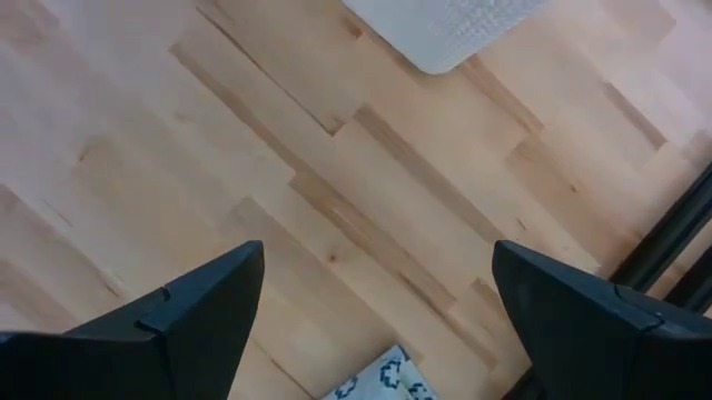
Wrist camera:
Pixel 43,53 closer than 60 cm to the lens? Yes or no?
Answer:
yes
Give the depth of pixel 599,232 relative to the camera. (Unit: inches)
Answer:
13.3
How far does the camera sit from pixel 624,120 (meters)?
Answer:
0.338
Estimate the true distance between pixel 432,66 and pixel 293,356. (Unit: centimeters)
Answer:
27.9
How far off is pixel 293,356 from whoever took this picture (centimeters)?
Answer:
32.5
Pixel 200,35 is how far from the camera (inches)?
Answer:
12.4
